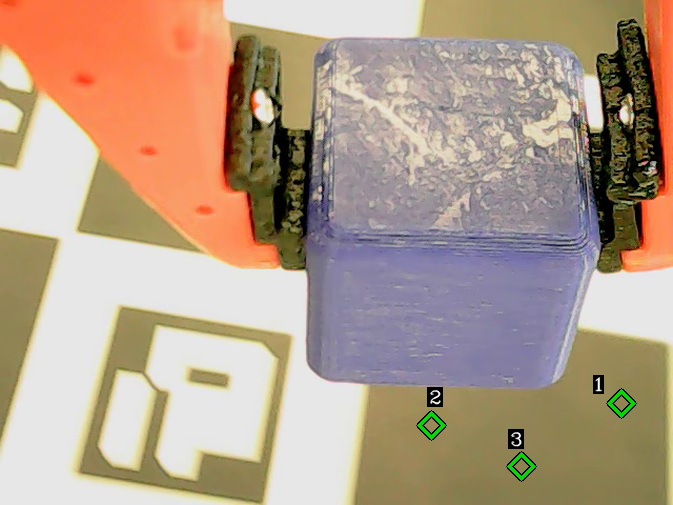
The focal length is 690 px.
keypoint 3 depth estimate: 4.0 inches
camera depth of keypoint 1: 4.3 inches
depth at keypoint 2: 4.1 inches
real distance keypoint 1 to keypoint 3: 0.8 inches
